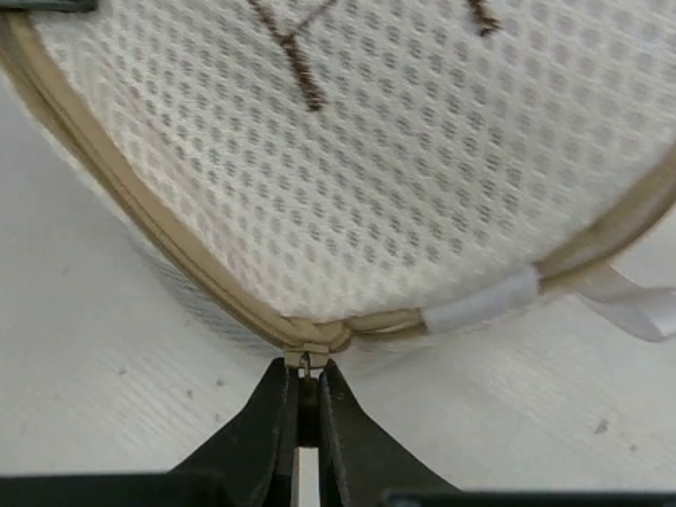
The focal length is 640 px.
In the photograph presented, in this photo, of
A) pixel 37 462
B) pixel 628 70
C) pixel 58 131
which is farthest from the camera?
pixel 37 462

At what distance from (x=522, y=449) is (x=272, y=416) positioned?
0.663 feet

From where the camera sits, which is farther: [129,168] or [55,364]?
[55,364]

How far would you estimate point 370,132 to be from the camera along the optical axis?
13.1 centimetres

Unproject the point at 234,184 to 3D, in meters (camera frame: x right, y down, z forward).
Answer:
(-0.023, -0.015, 0.138)

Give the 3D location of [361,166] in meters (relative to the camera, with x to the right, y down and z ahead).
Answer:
(0.005, -0.018, 0.132)

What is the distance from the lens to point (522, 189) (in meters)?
0.127

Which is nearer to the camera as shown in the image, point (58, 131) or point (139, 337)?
point (58, 131)

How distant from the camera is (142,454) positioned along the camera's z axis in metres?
0.294

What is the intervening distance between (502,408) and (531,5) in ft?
0.646

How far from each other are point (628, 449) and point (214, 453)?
23.6cm

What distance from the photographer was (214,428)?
0.960 feet

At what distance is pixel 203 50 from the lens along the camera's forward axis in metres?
0.138

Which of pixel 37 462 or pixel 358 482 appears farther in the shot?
pixel 37 462

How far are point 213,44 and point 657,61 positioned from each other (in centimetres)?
8.9

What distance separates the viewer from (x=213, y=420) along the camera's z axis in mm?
293

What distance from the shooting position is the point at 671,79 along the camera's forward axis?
0.405ft

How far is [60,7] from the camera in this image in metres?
0.144

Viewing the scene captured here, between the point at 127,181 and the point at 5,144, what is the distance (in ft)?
0.807

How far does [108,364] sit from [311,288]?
0.686 ft

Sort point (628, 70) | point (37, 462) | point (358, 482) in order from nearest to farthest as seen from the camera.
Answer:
point (358, 482)
point (628, 70)
point (37, 462)

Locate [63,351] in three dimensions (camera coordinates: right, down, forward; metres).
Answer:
(-0.138, 0.049, 0.310)

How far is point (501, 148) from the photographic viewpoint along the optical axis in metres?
0.127
